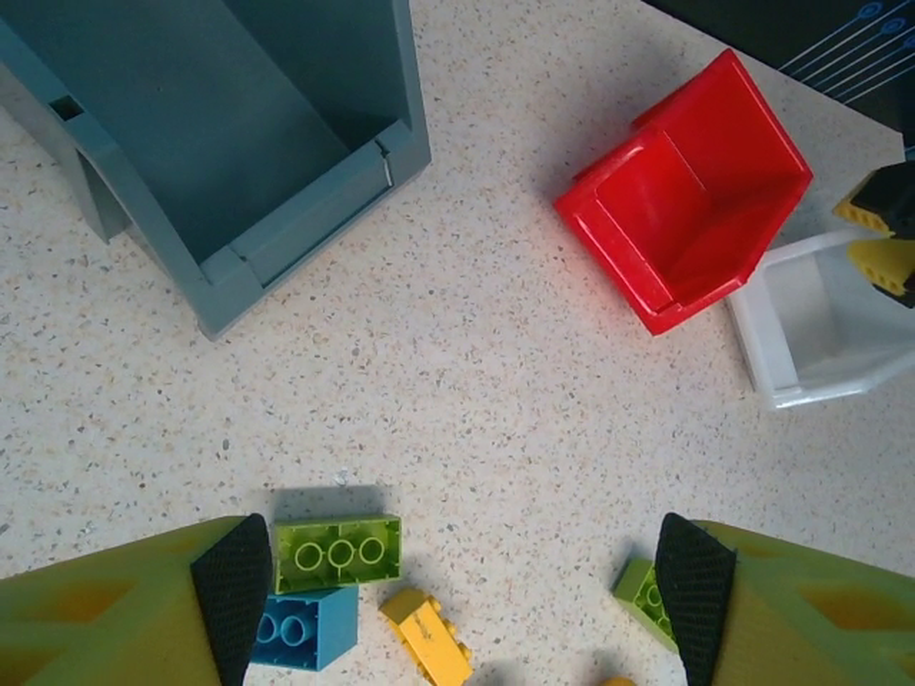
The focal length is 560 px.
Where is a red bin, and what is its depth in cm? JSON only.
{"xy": [678, 213], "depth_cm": 46.1}
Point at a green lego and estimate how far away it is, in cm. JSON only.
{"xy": [329, 553], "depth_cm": 27.7}
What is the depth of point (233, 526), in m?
0.083
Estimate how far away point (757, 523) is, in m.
0.444
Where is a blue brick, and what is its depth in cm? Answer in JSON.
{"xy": [306, 629], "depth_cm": 25.7}
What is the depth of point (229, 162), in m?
0.307
